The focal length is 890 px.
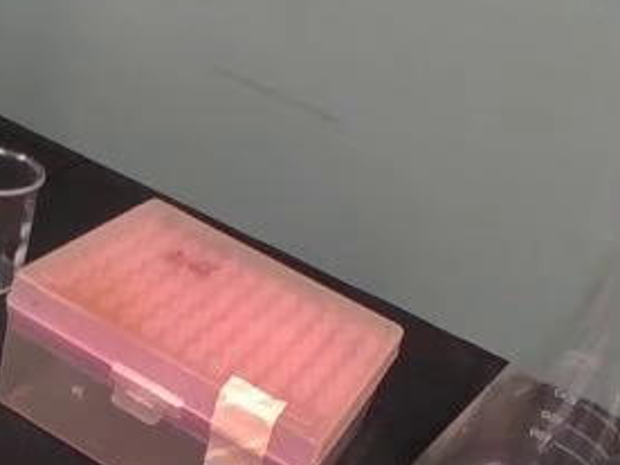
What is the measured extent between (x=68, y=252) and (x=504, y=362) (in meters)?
0.219

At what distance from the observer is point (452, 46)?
2.124 ft

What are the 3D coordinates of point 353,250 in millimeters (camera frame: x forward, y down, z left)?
(746, 14, -37)

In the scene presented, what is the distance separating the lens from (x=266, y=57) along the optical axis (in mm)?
711

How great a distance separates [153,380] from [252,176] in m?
0.485

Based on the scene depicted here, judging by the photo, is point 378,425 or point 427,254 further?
point 427,254

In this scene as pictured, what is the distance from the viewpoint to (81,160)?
477mm

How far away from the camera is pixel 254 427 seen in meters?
0.271

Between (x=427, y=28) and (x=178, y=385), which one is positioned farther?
(x=427, y=28)

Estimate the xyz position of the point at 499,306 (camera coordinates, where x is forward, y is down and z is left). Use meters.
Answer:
(0.712, 0.059, -0.154)

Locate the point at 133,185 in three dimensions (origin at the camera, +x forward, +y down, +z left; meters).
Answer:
(0.472, -0.025, 0.092)

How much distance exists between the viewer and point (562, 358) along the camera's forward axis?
0.885 ft

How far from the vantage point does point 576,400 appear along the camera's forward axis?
0.879ft

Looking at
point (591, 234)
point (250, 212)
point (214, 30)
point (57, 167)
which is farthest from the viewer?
point (250, 212)

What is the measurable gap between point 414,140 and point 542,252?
0.132 meters

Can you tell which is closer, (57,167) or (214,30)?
(57,167)

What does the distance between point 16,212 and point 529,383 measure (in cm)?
20.2

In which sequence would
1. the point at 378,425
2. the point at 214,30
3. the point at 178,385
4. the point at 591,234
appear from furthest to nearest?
1. the point at 214,30
2. the point at 591,234
3. the point at 378,425
4. the point at 178,385

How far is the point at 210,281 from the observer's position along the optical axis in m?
0.326

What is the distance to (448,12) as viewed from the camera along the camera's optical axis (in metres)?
0.639

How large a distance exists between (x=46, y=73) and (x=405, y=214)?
0.348 m

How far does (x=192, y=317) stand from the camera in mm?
306

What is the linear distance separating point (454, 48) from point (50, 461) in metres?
0.448
